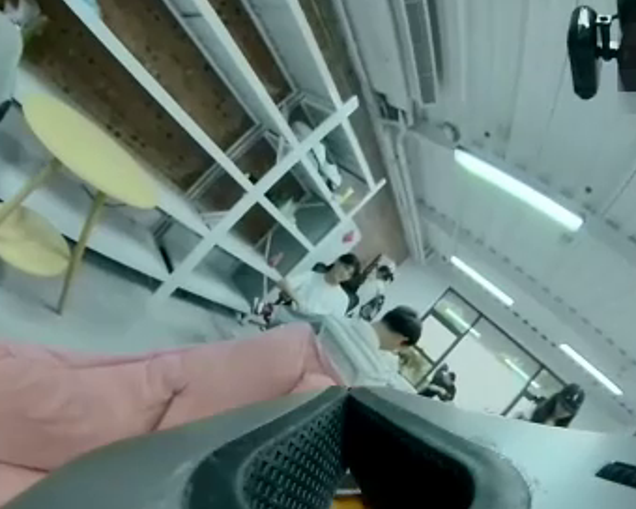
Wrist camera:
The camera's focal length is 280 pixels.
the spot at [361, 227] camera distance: 437 cm
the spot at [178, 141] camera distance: 194 cm
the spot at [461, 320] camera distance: 563 cm
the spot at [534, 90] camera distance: 153 cm
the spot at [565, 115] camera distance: 145 cm
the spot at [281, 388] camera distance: 54 cm
